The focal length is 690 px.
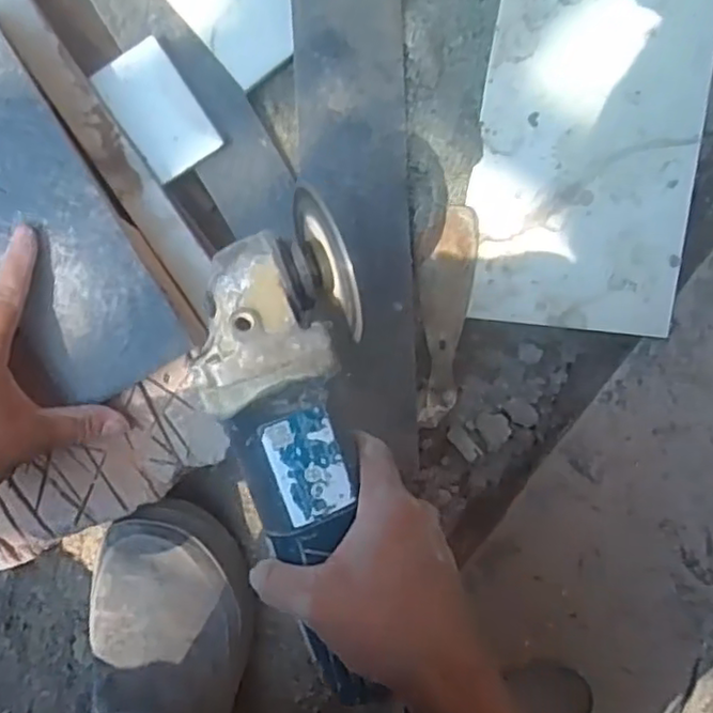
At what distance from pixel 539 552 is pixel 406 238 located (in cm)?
25.6

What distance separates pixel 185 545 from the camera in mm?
484

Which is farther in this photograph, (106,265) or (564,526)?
(564,526)

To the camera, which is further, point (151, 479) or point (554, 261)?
point (554, 261)

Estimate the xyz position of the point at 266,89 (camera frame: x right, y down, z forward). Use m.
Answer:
(-0.067, -0.200, 0.511)

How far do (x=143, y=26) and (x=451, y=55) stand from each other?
0.736 feet

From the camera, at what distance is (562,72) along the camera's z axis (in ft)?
1.621

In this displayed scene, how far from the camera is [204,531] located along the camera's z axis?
0.506 metres

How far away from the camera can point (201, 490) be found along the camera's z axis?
527mm

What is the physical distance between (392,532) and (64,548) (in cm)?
29.6

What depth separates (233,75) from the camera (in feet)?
1.607

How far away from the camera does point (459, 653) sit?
12.92 inches

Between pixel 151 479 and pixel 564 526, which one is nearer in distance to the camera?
pixel 151 479

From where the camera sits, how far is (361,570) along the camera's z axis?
34.7 cm

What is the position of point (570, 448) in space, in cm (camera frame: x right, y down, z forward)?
(16.3, 7.0, 53.2)

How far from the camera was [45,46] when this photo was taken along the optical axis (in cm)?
47.1

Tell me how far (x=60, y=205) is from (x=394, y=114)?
236mm

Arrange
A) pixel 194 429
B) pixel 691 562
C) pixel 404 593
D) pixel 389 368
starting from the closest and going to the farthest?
pixel 404 593, pixel 194 429, pixel 389 368, pixel 691 562

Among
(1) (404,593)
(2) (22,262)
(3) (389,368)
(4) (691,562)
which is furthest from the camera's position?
(4) (691,562)

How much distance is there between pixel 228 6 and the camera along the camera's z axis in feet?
1.611

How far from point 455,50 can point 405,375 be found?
0.247 m

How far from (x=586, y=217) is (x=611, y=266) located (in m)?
0.042

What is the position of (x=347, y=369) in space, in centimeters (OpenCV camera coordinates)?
(-0.6, 0.9, 50.3)
